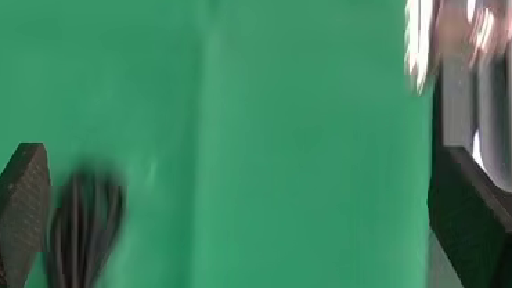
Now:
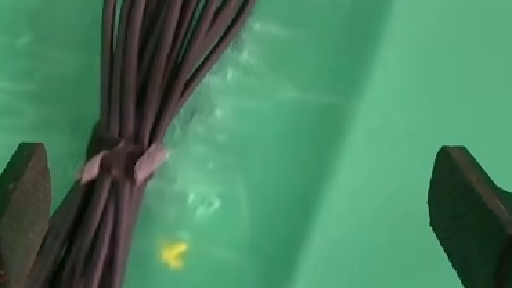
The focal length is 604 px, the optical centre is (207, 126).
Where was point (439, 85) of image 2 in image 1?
[230, 234]
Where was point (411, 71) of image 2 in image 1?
[212, 231]
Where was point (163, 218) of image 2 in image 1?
out of view
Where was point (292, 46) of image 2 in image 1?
[140, 234]
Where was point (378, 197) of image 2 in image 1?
out of view
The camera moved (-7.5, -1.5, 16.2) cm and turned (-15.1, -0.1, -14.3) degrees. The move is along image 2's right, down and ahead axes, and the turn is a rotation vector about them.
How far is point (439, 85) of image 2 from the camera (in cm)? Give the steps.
Same point in image 1: (230, 234)
Lens distortion: small
With the camera's turn undone = (230, 234) rotated by (15.1, 0.1, 14.3) degrees = (223, 78)
Parallax in x = 223 - 439 = -216 px
Pixels from centre = 223 - 207 = 16 px
Depth = (focal length * move right - pixels from centre * move ahead) / parallax = (604 * (-7.5) - 16 * 16.2) / (-216) = (-4530 - 259.2) / (-216) = -4789.2 / (-216) = 22.2 cm
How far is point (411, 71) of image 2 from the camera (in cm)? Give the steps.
Same point in image 1: (212, 231)
Lens distortion: small
With the camera's turn undone = (212, 231) rotated by (15.1, 0.1, 14.3) degrees = (207, 70)
Parallax in x = 207 - 411 = -204 px
Pixels from centre = 207 - 207 = 0 px
Depth = (focal length * move right - pixels from centre * move ahead) / parallax = (604 * (-7.5) - 0 * 16.2) / (-204) = (-4530 - 0) / (-204) = -4530 / (-204) = 22.2 cm
